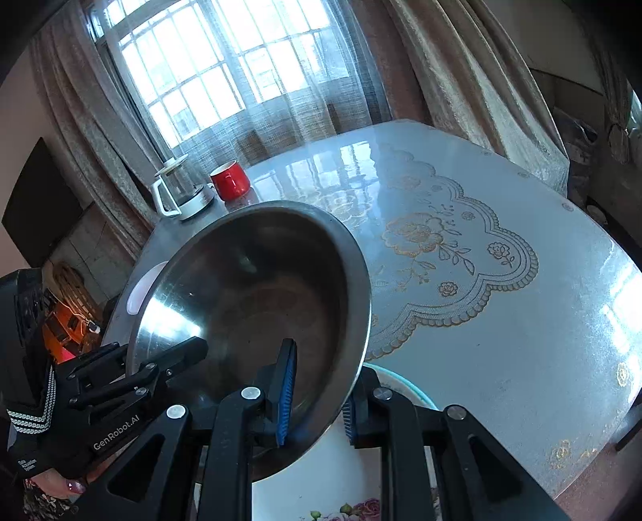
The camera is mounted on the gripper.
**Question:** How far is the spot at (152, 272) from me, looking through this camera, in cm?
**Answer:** Approximately 37.7 cm.

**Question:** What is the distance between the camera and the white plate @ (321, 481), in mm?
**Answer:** Approximately 144 mm.

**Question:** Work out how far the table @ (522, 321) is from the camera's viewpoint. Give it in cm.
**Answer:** Approximately 17.7 cm.

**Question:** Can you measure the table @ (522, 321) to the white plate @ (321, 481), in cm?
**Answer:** Approximately 23.3 cm.

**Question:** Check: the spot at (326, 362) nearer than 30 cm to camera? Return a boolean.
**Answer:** True

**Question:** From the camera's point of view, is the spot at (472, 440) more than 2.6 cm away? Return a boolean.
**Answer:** True

